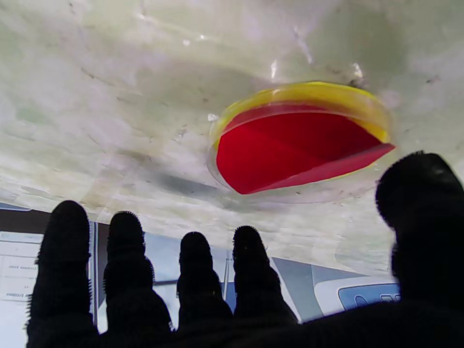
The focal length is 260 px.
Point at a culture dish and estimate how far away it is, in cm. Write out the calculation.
Pixel: (297, 140)
Opposite edges: (208, 152), (389, 114)
Size in the image = √((389 - 208)² + (152 - 114)²) = 185 px
Physical size ≈ 8.5 cm
Depth = focal length · physical size / size in the image = 260 · 8.5 / 185 = 11.9 cm
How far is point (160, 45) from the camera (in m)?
0.093
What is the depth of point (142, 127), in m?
0.139
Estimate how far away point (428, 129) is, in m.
0.113
